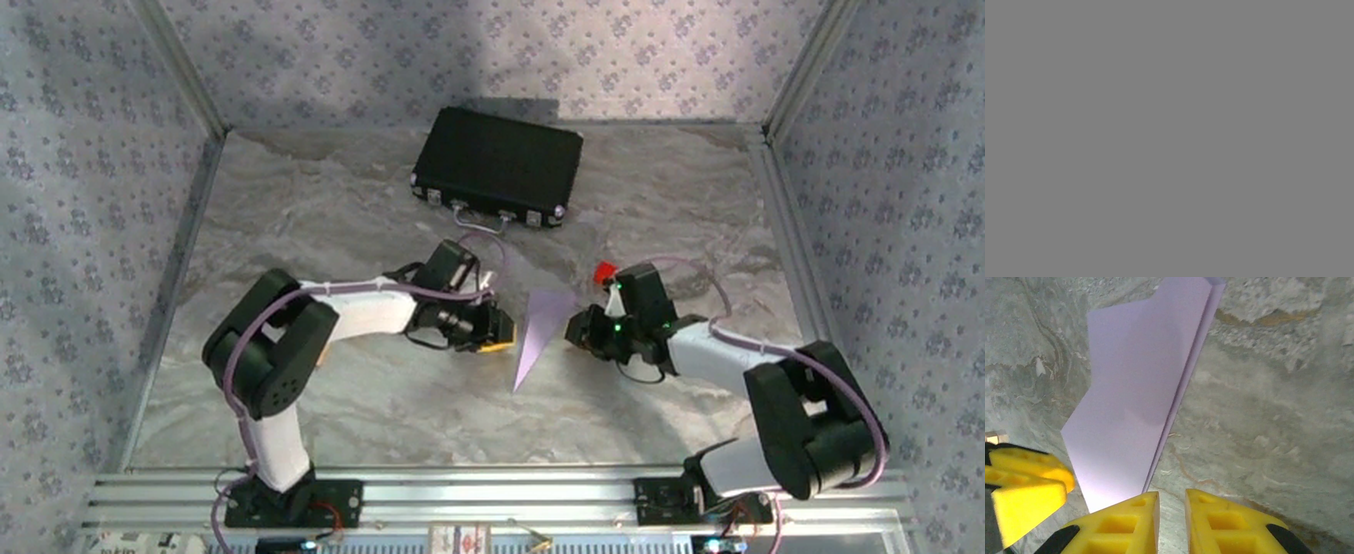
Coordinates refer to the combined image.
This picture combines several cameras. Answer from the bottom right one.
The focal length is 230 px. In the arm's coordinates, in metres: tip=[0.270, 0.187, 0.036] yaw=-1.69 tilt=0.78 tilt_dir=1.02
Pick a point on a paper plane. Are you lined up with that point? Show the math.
Paper plane: at (1135, 392)
Going straight down, the gripper lands at: (1202, 483)
Error right in the image ≈ -0.043 m
Error up in the image ≈ 0.043 m
Image right, in the arm's axes = (cos(yaw), sin(yaw)) = (cos(-1.69), sin(-1.69)) = (-0.119, -0.993)
Image up, in the arm's axes = (-sin(yaw), cos(yaw)) = (0.993, -0.119)
Move = error right · image right + error up · image up = -0.043 · (-0.119, -0.993) + 0.043 · (0.993, -0.119) = (0.048, 0.038) m
New position = tip + move = (0.270, 0.187) + (0.048, 0.038) = (0.318, 0.225) m
Distance to move = √(0.048² + 0.038²) = 0.061 m
Lined up (within 0.02 m)? 0.061 ≥ 0.02, so no
